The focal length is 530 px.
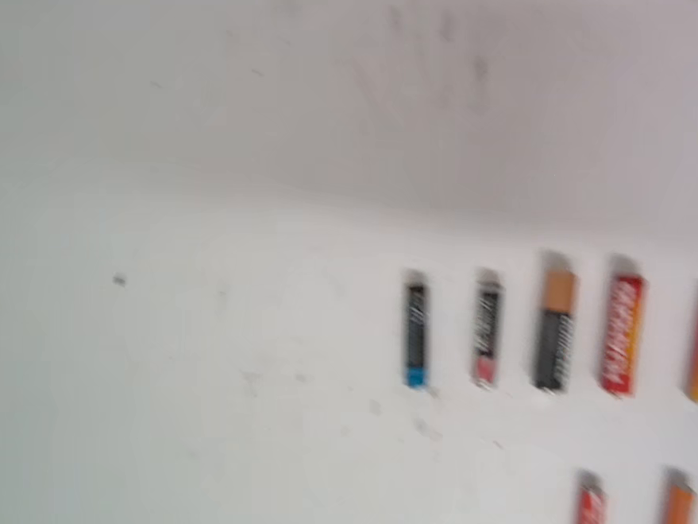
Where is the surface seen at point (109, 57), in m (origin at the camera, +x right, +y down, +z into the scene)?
(-0.116, -0.096, 0.298)

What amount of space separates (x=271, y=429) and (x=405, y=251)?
0.097 m

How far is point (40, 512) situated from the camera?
28.1 cm

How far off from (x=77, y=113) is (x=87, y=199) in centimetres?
4.2

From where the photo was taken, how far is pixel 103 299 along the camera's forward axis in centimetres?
28.4

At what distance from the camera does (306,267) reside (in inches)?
10.13

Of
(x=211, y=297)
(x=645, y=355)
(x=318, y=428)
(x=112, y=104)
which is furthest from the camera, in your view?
(x=112, y=104)

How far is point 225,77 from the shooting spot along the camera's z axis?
279mm

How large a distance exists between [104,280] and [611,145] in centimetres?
24.7

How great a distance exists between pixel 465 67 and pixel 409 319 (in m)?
0.113

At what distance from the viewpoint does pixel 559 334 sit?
0.210 metres

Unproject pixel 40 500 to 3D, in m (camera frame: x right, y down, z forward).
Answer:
(-0.141, 0.105, 0.281)

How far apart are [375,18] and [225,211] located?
0.113m

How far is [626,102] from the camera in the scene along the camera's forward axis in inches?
8.82

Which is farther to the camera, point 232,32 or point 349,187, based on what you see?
point 232,32

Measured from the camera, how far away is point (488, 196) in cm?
23.7

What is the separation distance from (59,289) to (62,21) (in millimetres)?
129

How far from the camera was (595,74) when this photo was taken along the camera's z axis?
229 mm

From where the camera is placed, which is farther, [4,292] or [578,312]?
[4,292]

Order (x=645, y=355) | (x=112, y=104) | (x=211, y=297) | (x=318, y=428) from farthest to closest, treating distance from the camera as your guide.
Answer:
(x=112, y=104) → (x=211, y=297) → (x=318, y=428) → (x=645, y=355)

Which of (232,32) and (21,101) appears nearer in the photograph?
(232,32)

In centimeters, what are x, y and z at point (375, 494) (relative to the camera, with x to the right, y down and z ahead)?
(1.4, 9.6, 23.7)

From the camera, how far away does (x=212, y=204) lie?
0.897 feet
